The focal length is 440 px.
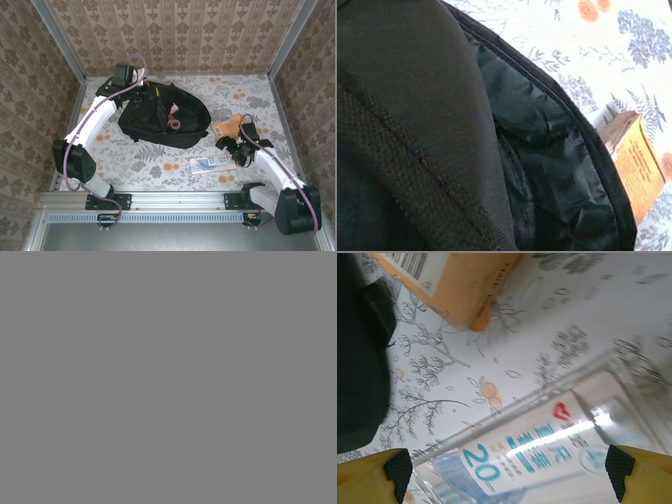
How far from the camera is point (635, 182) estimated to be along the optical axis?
1.695 feet

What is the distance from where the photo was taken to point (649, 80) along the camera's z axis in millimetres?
627

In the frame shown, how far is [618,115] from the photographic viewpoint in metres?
0.55

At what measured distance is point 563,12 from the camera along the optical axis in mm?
542

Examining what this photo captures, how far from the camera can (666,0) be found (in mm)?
711

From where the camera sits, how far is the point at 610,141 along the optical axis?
503 millimetres

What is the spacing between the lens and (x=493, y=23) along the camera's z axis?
46.7 cm

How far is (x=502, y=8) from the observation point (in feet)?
1.57

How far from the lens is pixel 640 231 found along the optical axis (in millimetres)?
538
